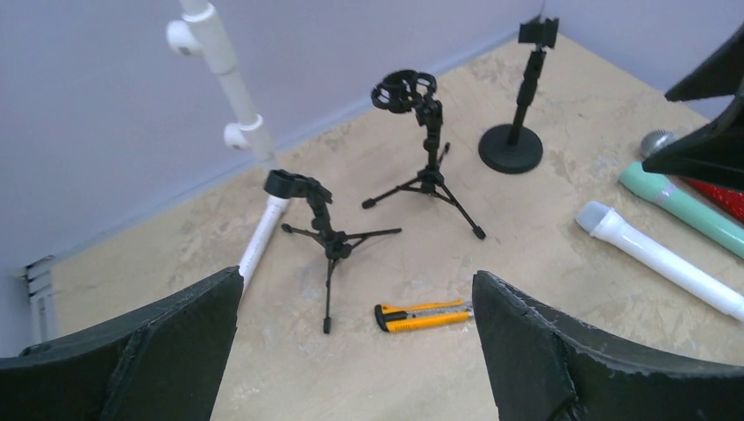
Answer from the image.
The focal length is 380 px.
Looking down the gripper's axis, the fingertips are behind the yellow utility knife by 15 centimeters.
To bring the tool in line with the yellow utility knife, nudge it right.
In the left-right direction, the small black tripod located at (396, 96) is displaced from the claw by 3 centimeters to the right.
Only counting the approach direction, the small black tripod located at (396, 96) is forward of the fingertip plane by 39 centimeters.
